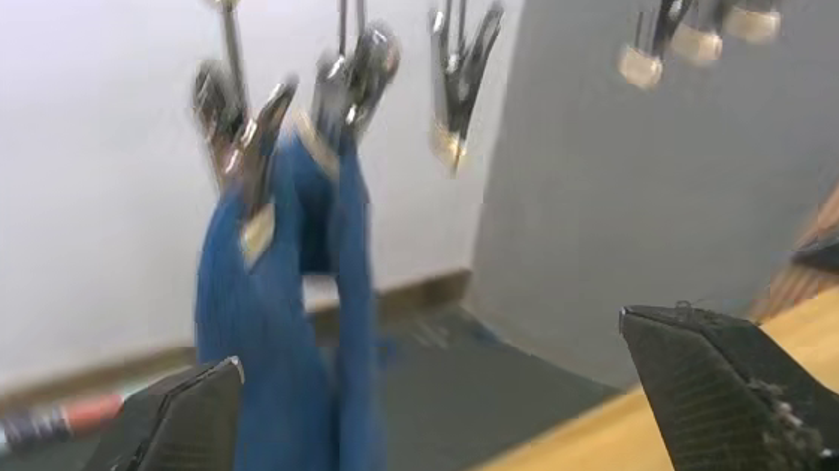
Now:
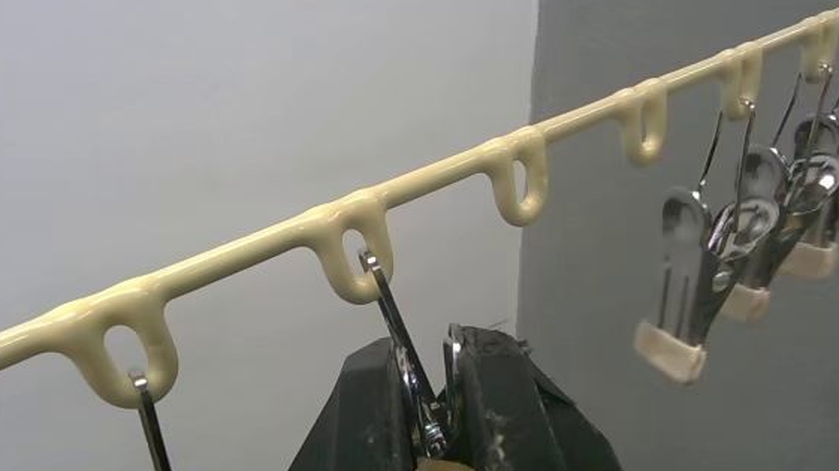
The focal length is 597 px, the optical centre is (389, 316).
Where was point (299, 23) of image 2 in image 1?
out of view
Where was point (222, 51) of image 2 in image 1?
out of view
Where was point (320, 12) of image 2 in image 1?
out of view
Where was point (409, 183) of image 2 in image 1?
out of view
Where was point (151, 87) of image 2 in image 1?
out of view
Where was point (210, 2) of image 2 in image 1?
out of view
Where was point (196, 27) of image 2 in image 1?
out of view
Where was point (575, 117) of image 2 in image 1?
out of view
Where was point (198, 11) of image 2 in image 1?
out of view
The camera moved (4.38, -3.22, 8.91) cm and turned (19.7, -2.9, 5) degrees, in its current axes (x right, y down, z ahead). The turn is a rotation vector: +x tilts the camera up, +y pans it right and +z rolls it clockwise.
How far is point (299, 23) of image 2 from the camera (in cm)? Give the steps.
In image 1: out of view, so can't triangulate
Estimated depth: about 69.7 cm
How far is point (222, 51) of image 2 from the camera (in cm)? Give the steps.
In image 1: out of view, so can't triangulate
Estimated depth: about 68.2 cm
